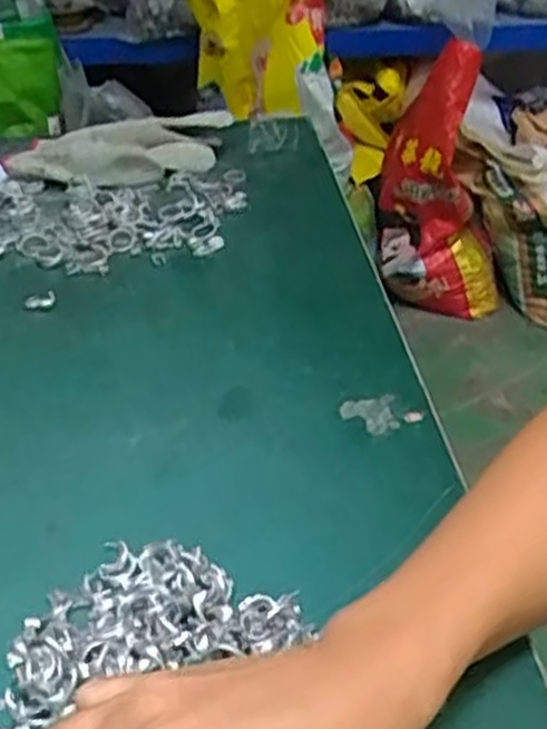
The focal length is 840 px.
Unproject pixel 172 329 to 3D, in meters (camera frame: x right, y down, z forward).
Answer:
(-0.067, -0.023, 0.559)

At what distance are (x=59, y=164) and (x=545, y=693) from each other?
57.9 cm

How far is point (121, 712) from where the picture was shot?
0.897 feet

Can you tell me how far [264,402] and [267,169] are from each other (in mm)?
337

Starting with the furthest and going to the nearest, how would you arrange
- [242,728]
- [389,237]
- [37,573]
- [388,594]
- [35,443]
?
1. [389,237]
2. [35,443]
3. [37,573]
4. [388,594]
5. [242,728]

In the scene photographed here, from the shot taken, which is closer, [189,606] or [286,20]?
[189,606]

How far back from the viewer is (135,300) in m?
0.594

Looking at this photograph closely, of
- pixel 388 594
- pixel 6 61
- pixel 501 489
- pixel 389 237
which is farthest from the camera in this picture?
pixel 389 237

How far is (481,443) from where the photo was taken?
1.614 meters

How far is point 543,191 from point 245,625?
165.8 cm

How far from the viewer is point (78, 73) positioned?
67.35 inches

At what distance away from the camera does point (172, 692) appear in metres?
0.265

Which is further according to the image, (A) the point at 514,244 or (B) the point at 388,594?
(A) the point at 514,244

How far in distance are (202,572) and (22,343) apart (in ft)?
0.791

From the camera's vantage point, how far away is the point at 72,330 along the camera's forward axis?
22.22 inches

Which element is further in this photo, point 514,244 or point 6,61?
point 514,244

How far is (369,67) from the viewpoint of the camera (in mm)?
1829

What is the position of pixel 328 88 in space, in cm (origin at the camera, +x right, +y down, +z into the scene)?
(10.8, -54.8, 165.0)

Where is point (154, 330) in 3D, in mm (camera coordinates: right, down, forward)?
(-79, -23, 559)

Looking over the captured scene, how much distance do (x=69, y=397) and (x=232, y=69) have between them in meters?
1.307

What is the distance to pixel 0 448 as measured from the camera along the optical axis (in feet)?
1.546

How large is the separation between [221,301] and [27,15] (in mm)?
1414

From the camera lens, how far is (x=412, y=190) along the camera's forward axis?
1766mm
